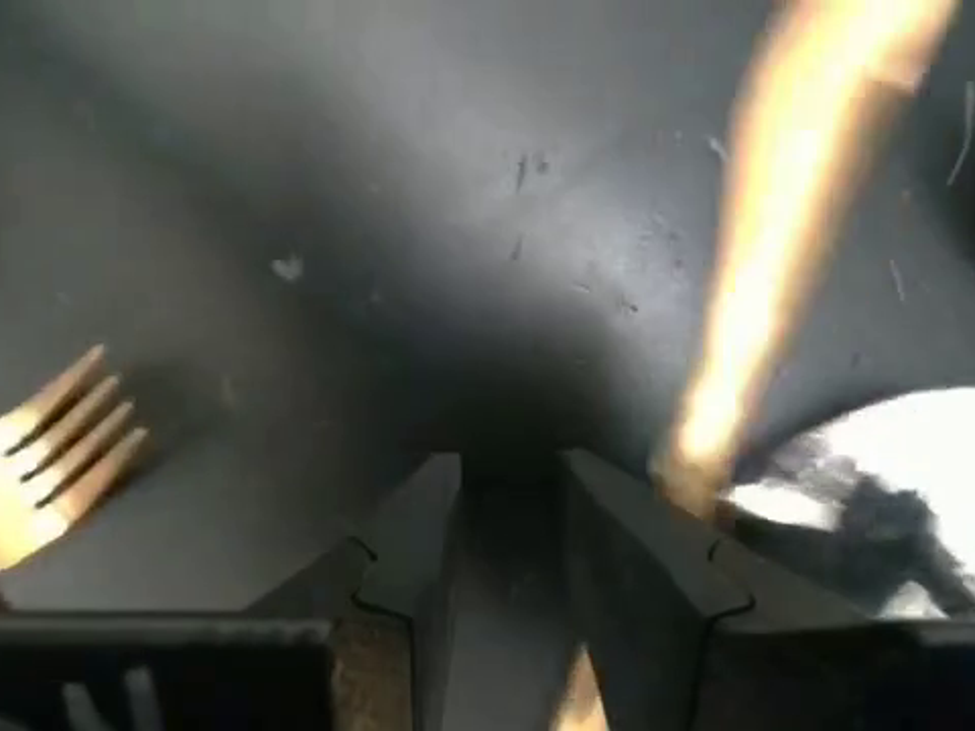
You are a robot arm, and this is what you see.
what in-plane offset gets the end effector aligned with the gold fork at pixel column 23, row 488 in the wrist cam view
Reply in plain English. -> 91 millimetres to the left and 8 millimetres down in the gripper's frame.
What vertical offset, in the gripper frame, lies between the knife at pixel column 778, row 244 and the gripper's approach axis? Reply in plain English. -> 37 millimetres up relative to the gripper axis.
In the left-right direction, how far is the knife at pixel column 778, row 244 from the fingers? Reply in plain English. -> From here, 44 millimetres to the right.
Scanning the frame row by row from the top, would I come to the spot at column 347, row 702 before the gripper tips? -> No.
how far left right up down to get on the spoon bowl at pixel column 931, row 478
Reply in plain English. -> 65 millimetres to the right and 4 millimetres up in the gripper's frame.
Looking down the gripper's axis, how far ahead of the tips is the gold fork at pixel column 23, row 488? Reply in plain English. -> Roughly 11 millimetres.
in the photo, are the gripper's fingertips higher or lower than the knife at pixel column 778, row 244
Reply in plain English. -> In the photo, the gripper's fingertips appear lower than the knife at pixel column 778, row 244.
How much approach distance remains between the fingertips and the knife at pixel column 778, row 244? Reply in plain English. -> About 13 millimetres, forward only.
